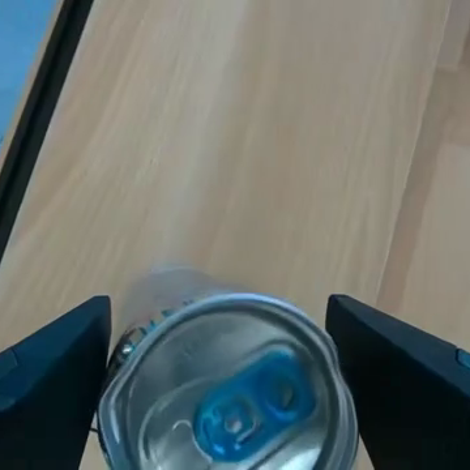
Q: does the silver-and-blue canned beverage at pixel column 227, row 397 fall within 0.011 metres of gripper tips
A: no
